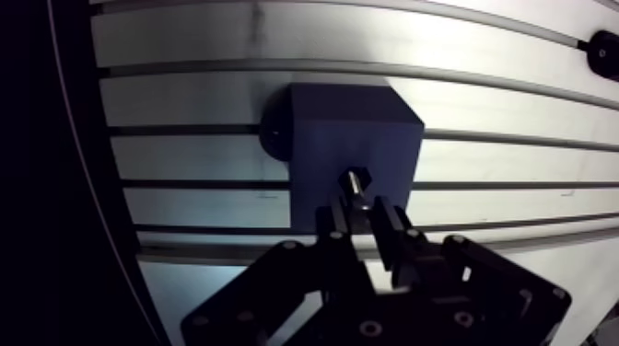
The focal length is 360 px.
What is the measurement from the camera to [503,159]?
0.938 ft

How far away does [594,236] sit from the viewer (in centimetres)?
34.5

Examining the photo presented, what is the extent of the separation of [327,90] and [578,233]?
1.270 feet

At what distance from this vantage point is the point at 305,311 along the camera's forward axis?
0.36 meters

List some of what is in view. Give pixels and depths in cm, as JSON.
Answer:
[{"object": "slotted aluminium table", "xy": [213, 42], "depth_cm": 22.9}, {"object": "dark-blue square block", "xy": [355, 124], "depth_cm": 19.1}]

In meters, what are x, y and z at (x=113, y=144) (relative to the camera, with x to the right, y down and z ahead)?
(-0.151, -0.027, 0.265)

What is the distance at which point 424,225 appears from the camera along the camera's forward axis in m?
0.32

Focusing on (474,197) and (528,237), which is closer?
(474,197)

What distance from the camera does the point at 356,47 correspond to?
0.23m

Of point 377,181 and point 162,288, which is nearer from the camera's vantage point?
point 377,181

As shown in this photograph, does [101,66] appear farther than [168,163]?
No

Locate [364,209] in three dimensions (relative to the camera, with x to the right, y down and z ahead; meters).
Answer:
(0.036, 0.017, 0.183)

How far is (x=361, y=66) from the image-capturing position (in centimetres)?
24.9

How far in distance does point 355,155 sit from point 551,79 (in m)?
0.21

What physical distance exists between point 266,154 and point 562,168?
30.3cm

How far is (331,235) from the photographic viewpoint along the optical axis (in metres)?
0.14

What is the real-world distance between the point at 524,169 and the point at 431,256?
0.827ft

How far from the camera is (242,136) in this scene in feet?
0.88
